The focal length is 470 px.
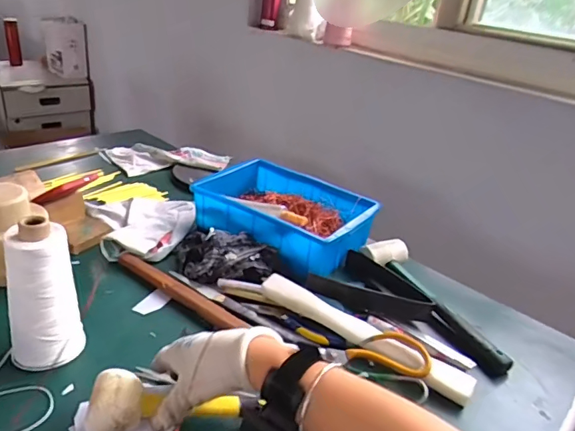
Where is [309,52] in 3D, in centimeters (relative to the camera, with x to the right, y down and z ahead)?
(6.7, -50.3, 145.4)

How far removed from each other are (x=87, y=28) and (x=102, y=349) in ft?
7.99

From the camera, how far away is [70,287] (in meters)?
0.54

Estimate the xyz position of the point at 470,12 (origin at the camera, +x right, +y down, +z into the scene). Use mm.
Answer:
(467, -517, 1199)

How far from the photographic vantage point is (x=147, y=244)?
76.7 cm

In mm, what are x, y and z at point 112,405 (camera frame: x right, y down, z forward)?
(-166, 180, 446)

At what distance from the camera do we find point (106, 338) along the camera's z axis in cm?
59.6

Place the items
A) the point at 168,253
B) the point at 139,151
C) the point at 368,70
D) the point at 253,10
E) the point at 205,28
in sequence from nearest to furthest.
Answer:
the point at 168,253 → the point at 139,151 → the point at 368,70 → the point at 253,10 → the point at 205,28

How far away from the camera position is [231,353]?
401 mm

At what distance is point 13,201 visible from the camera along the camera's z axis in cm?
63.4

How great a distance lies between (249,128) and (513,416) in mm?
1354

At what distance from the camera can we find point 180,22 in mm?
1850

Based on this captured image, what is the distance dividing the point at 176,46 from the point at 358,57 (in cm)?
88.2

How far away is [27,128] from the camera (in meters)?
2.42

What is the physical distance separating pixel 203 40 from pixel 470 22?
39.79 inches

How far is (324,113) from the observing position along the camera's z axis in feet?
4.88

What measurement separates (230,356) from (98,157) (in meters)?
0.88

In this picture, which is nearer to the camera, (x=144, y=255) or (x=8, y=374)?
(x=8, y=374)

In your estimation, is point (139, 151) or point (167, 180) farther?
point (139, 151)

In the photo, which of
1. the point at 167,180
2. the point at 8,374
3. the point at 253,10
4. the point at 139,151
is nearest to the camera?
the point at 8,374

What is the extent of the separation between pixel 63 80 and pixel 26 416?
2.41 metres

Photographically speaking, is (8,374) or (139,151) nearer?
(8,374)

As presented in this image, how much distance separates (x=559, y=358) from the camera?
26.54 inches
